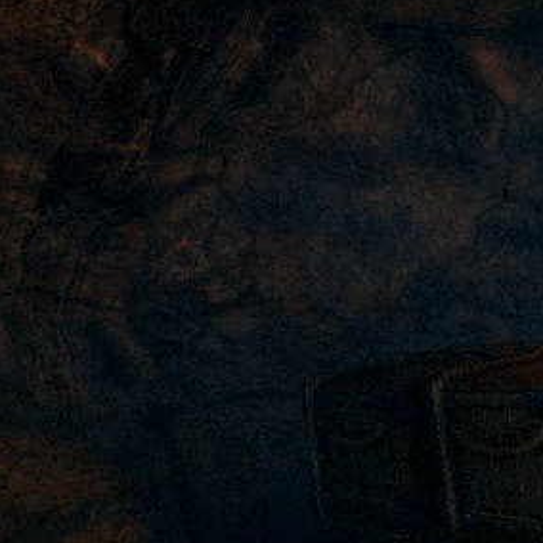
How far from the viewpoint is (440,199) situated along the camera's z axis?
25.7ft

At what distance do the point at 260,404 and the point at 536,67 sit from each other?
17.7 ft

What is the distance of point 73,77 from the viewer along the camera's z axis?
4.75 meters

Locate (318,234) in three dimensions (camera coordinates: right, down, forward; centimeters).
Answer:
(60, -49, 741)

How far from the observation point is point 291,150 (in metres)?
7.29

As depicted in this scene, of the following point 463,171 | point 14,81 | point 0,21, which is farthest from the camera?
point 463,171

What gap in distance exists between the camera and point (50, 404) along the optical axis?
5.44 meters

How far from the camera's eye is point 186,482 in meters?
6.06

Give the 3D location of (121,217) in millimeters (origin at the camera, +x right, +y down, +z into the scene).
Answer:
(-1263, -515, 5564)

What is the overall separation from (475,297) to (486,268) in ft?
1.44

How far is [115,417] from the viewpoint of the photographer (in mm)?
6014

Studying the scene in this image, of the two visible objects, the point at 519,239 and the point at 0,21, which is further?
the point at 519,239

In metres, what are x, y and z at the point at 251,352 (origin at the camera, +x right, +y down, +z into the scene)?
(-0.17, 0.85, 7.08)

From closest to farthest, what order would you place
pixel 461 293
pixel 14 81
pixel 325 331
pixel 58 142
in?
pixel 14 81 < pixel 58 142 < pixel 325 331 < pixel 461 293

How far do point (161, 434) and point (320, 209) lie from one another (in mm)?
3092

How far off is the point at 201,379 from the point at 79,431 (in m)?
1.75

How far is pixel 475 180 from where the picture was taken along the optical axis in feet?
26.0

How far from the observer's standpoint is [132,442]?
236 inches

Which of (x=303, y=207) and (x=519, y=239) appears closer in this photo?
(x=303, y=207)

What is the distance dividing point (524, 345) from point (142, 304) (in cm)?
382

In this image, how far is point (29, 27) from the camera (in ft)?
14.2

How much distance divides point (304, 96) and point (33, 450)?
163 inches

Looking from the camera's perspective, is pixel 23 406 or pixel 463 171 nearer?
pixel 23 406
